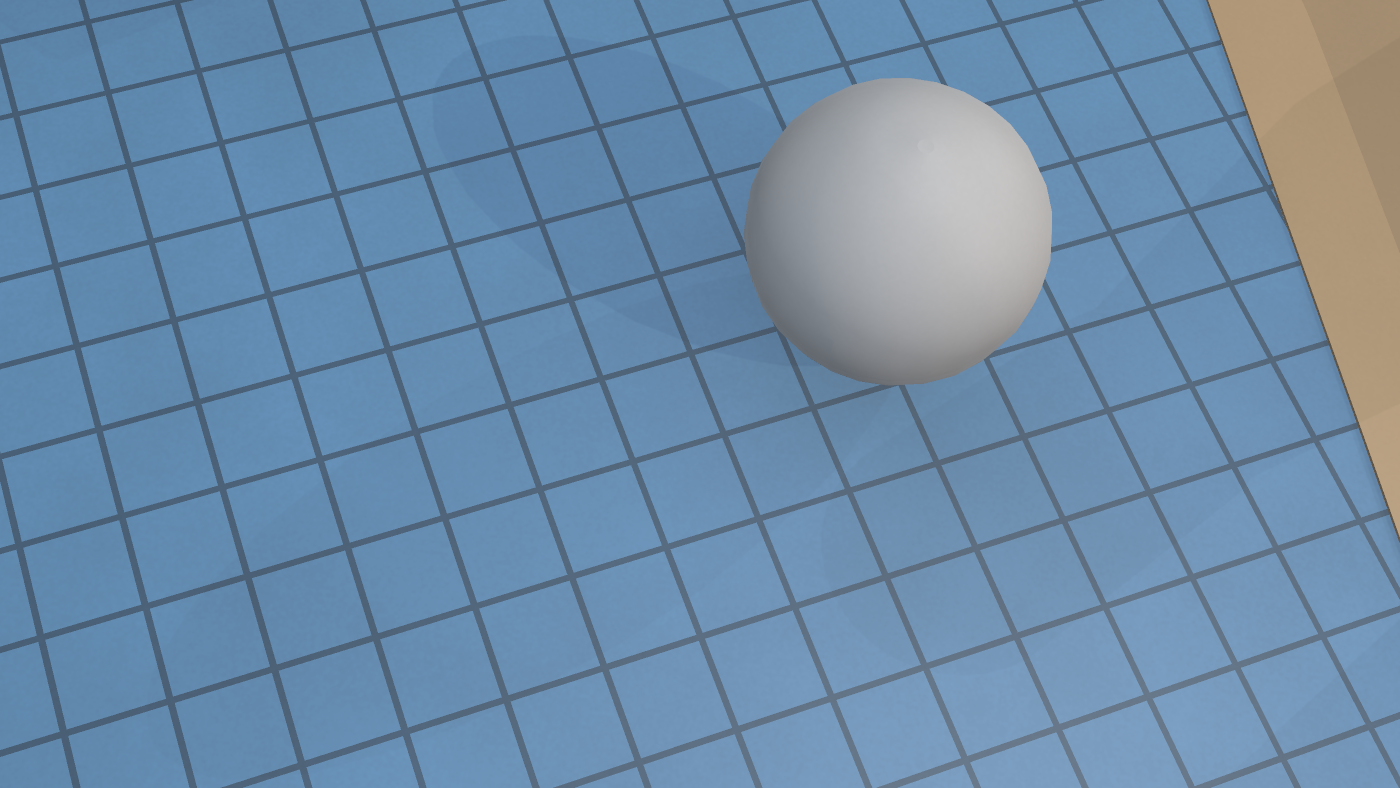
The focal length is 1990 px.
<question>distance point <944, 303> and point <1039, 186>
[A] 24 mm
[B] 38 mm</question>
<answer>A</answer>
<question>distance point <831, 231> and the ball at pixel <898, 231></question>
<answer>9 mm</answer>
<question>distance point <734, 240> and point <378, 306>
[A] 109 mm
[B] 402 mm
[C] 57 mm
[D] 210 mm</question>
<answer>C</answer>
